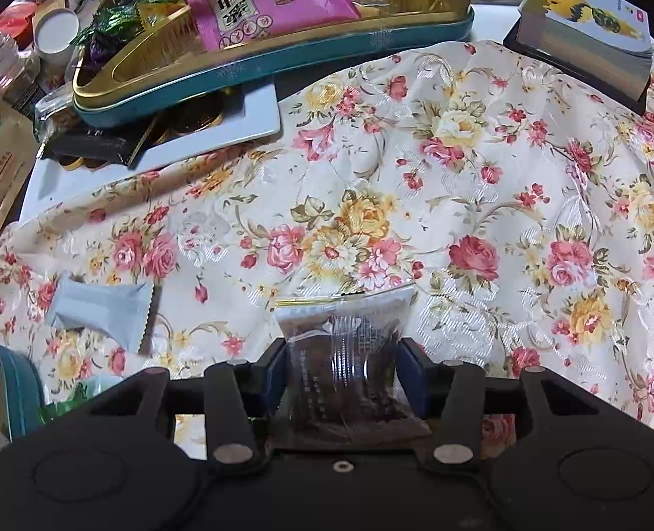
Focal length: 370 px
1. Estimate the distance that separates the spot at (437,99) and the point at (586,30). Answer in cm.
13.9 cm
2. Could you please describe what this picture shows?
A black gripper is at a clear packet with dark contents on a floral cloth, with a small pale blue packet to the left and a tray of colourful packaged items at the top.
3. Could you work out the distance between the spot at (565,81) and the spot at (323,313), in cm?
24.2 cm
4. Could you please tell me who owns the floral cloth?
The photo can't tell me that.
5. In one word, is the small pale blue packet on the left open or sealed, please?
Sealed
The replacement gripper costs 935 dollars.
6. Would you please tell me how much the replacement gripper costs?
The replacement gripper costs 935 dollars.
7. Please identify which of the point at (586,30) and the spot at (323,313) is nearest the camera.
the spot at (323,313)
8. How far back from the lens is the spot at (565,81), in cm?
20.9 cm
